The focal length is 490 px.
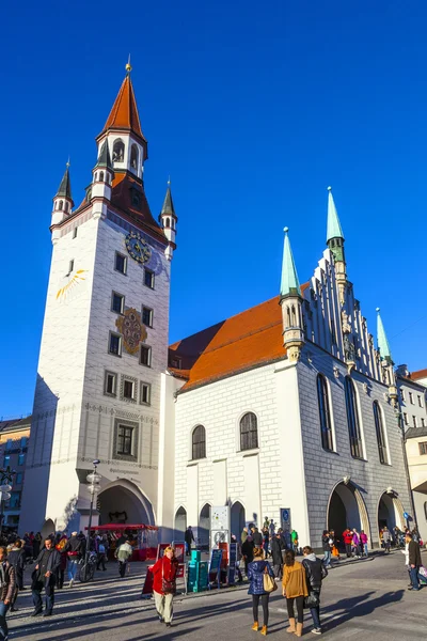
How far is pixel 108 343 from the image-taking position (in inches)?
1174

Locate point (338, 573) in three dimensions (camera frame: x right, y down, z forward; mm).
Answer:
(4570, 9198, 17672)

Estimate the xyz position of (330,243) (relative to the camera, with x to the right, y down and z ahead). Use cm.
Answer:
(887, -587, 3681)

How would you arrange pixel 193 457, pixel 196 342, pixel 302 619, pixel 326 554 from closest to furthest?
pixel 302 619
pixel 326 554
pixel 193 457
pixel 196 342

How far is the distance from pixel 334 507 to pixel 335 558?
928 centimetres

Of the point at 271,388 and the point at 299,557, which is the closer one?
the point at 299,557

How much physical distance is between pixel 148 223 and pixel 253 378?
49.1 ft

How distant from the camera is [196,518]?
28109 mm

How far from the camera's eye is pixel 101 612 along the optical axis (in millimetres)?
10789

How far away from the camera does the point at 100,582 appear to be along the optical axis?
632 inches

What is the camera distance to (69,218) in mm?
33844

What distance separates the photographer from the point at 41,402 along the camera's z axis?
29.6 metres

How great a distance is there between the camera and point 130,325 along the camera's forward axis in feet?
104

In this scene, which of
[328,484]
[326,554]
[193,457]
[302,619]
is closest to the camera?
[302,619]

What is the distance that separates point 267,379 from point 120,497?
478 inches

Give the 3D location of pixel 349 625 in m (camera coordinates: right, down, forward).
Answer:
(2.52, 5.64, 8.98)

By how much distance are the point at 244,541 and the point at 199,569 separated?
3.94 m

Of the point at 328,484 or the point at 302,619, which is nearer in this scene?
the point at 302,619

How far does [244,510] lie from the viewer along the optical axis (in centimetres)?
2555

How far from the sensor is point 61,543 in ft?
49.0

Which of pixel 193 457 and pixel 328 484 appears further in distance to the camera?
pixel 193 457

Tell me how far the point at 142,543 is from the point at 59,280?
17423mm

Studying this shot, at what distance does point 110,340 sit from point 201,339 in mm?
11319
